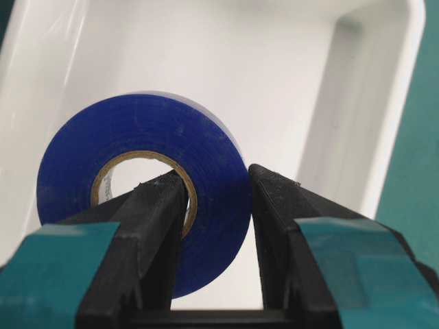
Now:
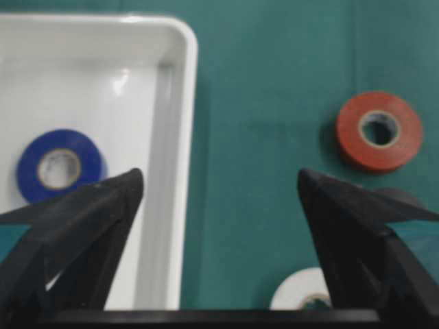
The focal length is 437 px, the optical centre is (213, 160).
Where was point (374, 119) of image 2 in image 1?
out of view
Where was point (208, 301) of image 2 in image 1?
out of view
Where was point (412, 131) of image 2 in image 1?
out of view
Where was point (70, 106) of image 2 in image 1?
[197, 64]
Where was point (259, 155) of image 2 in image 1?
out of view
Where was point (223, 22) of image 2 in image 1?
out of view
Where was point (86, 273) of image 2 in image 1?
on the gripper
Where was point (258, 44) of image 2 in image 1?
out of view
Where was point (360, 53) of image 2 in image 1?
out of view
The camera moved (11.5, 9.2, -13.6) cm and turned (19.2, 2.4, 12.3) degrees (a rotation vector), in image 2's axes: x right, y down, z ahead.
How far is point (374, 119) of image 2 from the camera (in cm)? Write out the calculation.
Match in image 1: out of view, so can't triangulate
Depth by eye ≈ 41.0 cm
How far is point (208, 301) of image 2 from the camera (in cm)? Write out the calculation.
Match in image 1: out of view, so can't triangulate
Depth by eye ≈ 36.5 cm
